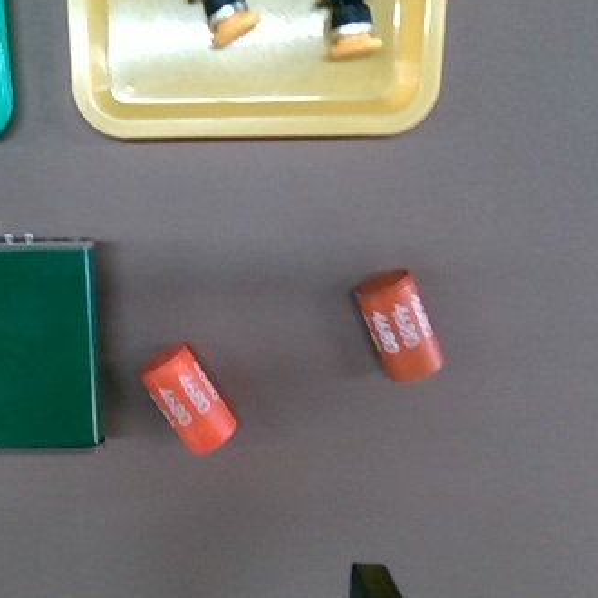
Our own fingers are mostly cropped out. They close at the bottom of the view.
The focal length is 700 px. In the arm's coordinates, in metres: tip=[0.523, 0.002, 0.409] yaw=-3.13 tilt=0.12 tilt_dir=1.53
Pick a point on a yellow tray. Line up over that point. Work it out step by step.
Yellow tray: at (254, 96)
Where the gripper would land: (181, 280)
Gap right in the picture ≈ 0.059 m
Gap up in the picture ≈ 0.141 m
Picture right, in the arm's axes = (cos(yaw), sin(yaw)) = (cos(-3.13), sin(-3.13)) = (-1.000, -0.012)
Picture up, in the arm's axes = (-sin(yaw), cos(yaw)) = (0.012, -1.000)
Move = gap right × picture right + gap up × picture up = 0.059 × (-1.000, -0.012) + 0.141 × (0.012, -1.000) = (-0.057, -0.142) m
Target = tip + move = (0.523, 0.002) + (-0.057, -0.142) = (0.466, -0.140) m
Length of the move = √((-0.057)² + (-0.142)²) = 0.153 m
Lined up before moving (within 0.02 m)? 0.153 ≥ 0.02, so no
